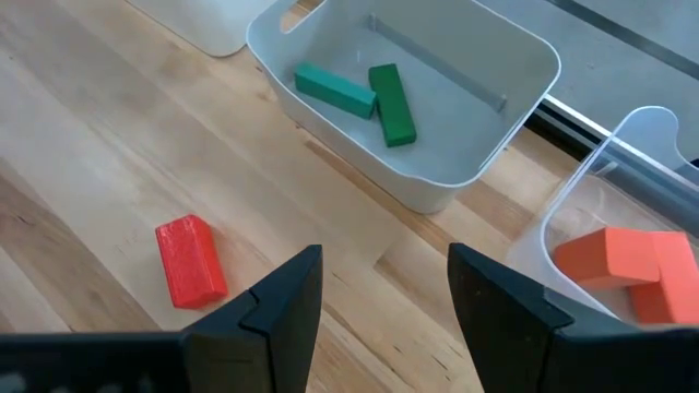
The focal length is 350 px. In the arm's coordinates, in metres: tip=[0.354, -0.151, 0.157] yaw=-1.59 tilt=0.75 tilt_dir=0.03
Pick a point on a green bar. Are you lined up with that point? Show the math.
Green bar: at (384, 76)
Spot straight below the gripper: (381, 307)
Error right in the picture: about 0.006 m
Error up in the picture: about 0.195 m
Picture right, in the arm's axes = (cos(yaw), sin(yaw)) = (cos(-1.59), sin(-1.59)) = (-0.019, -1.000)
Picture up, in the arm's axes = (-sin(yaw), cos(yaw)) = (1.000, -0.019)
Move = error right * picture right + error up * picture up = 0.006 * (-0.019, -1.000) + 0.195 * (1.000, -0.019) = (0.195, -0.010) m
Target = tip + move = (0.354, -0.151) + (0.195, -0.010) = (0.549, -0.161) m
Length of the move = sqrt(0.195^2 + (-0.010)^2) = 0.195 m
Lined up (within 0.02 m)? 0.195 >= 0.02, so no
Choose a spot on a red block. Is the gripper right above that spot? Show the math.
Red block: at (198, 287)
Spot straight below the gripper: (381, 307)
Error right in the picture: about -0.125 m
Error up in the picture: about 0.010 m
Picture right, in the arm's axes = (cos(yaw), sin(yaw)) = (cos(-1.59), sin(-1.59)) = (-0.019, -1.000)
Picture up, in the arm's axes = (-sin(yaw), cos(yaw)) = (1.000, -0.019)
Move = error right * picture right + error up * picture up = -0.125 * (-0.019, -1.000) + 0.010 * (1.000, -0.019) = (0.012, 0.125) m
Target = tip + move = (0.354, -0.151) + (0.012, 0.125) = (0.366, -0.026) m
Length of the move = sqrt(0.012^2 + 0.125^2) = 0.126 m
Lined up (within 0.02 m)? 0.126 >= 0.02, so no
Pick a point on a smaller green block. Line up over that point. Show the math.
Smaller green block: at (319, 83)
Spot straight below the gripper: (381, 307)
Error right in the picture: about -0.050 m
Error up in the picture: about 0.180 m
Picture right, in the arm's axes = (cos(yaw), sin(yaw)) = (cos(-1.59), sin(-1.59)) = (-0.019, -1.000)
Picture up, in the arm's axes = (-sin(yaw), cos(yaw)) = (1.000, -0.019)
Move = error right * picture right + error up * picture up = -0.050 * (-0.019, -1.000) + 0.180 * (1.000, -0.019) = (0.181, 0.047) m
Target = tip + move = (0.354, -0.151) + (0.181, 0.047) = (0.535, -0.104) m
Length of the move = sqrt(0.181^2 + 0.047^2) = 0.187 m
Lined up before moving (within 0.02 m)? 0.187 >= 0.02, so no
